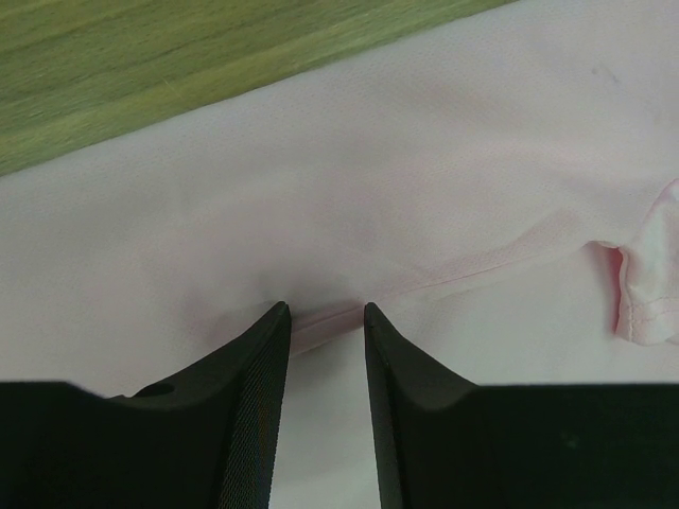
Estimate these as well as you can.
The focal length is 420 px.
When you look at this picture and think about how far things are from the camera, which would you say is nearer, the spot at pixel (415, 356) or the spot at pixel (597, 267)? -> the spot at pixel (415, 356)
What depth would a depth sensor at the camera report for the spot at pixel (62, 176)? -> about 12.5cm
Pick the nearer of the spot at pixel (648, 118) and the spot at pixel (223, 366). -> the spot at pixel (223, 366)
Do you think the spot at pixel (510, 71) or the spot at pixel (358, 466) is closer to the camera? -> the spot at pixel (510, 71)
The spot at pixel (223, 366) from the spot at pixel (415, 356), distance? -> about 4.2cm
